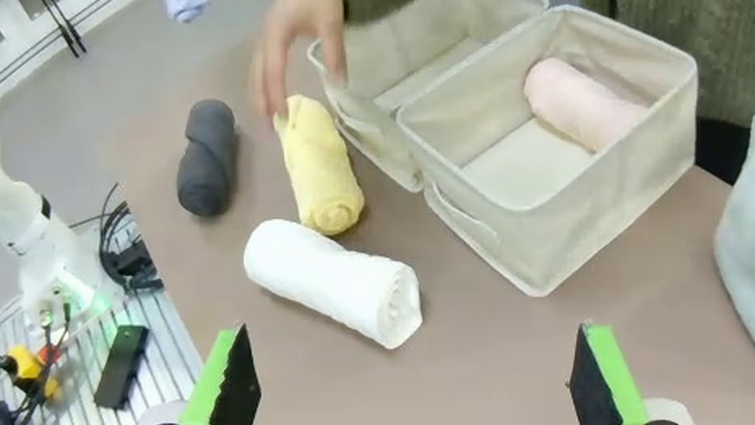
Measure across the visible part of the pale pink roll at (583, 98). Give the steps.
Actual size ~ 7.4 cm
Edge pixels: (565, 132), (594, 80)
Apparent size = sqrt((594 - 565)**2 + (132 - 80)**2) = 60 px
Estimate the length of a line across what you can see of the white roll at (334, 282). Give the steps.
Actual size ~ 7.1 cm
Edge pixels: (320, 312), (349, 252)
Apparent size = sqrt((349 - 320)**2 + (312 - 252)**2) = 67 px
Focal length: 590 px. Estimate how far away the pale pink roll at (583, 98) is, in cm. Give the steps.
Depth = focal length * actual size / apparent size = 590 * 7.4 / 60 = 72.8 cm
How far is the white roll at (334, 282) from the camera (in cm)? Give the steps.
Depth = focal length * actual size / apparent size = 590 * 7.1 / 67 = 62.5 cm
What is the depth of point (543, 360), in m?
0.56
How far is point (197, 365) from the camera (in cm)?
83.6
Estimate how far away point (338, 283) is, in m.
0.60
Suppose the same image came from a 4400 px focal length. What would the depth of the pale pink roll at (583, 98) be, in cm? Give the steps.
Depth = focal length * actual size / apparent size = 4400 * 7.4 / 60 = 542.7 cm
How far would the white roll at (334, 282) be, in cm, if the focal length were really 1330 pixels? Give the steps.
Depth = focal length * actual size / apparent size = 1330 * 7.1 / 67 = 140.9 cm
